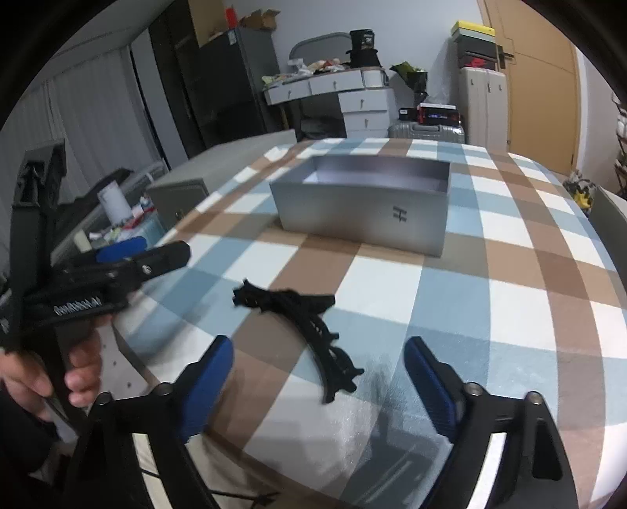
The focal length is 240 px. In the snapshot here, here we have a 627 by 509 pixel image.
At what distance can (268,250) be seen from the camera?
266mm

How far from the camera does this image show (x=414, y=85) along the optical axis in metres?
1.297

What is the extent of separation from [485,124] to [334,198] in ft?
5.158

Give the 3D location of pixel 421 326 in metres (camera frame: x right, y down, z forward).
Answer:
(0.073, 0.039, 0.160)

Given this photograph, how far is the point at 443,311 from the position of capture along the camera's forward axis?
16.4 cm

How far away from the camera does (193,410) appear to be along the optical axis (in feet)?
0.219

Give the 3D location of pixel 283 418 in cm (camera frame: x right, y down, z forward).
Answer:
(-2.3, 9.2, 13.0)

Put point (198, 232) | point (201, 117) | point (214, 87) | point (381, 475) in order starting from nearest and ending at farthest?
point (381, 475) < point (198, 232) < point (214, 87) < point (201, 117)

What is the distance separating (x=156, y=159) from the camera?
245.8cm

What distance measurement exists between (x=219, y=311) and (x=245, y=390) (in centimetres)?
8.7

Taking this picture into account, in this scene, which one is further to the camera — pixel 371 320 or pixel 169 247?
pixel 371 320

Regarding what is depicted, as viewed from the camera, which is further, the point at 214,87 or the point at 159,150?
the point at 159,150

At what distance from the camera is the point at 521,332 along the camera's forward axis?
0.430 feet

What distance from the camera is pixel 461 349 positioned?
0.138 m

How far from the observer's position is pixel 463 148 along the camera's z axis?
0.442 m

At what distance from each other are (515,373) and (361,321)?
12.4 cm

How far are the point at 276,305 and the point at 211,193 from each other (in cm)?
40.0

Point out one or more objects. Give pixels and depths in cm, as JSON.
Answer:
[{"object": "clip", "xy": [309, 325], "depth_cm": 16.5}]
